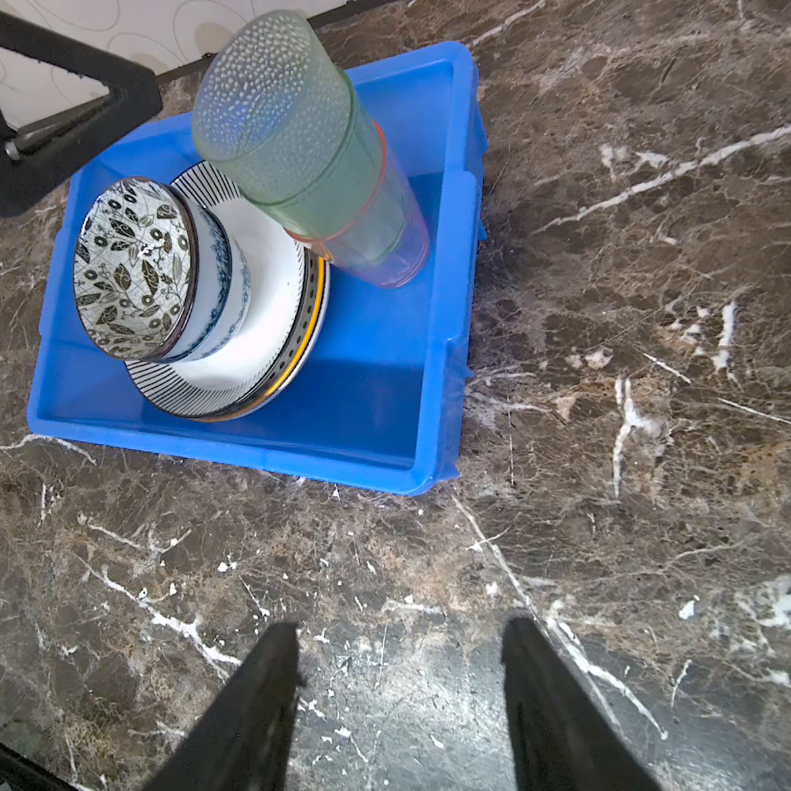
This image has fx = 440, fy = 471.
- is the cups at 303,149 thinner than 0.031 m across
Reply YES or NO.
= NO
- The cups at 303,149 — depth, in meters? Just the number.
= 0.204
